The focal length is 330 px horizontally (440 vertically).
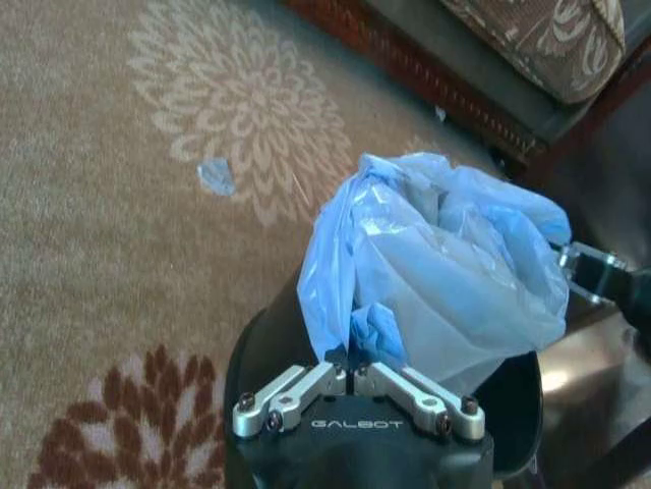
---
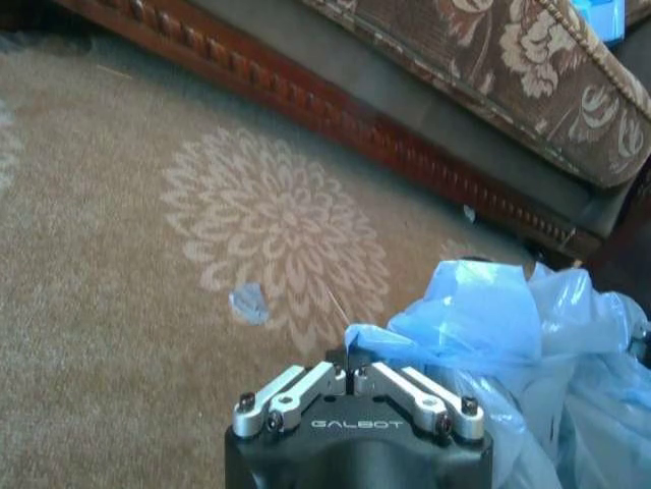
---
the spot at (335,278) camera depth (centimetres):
60.2
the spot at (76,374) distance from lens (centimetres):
32.1
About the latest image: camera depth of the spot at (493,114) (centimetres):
69.8
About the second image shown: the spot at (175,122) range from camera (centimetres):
63.4
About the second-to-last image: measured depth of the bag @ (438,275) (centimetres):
21.9
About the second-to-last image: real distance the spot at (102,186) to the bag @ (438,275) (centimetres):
41.5
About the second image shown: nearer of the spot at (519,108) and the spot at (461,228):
spot at (519,108)
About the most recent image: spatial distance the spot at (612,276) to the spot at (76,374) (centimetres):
77.0
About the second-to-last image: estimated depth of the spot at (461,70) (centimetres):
91.4
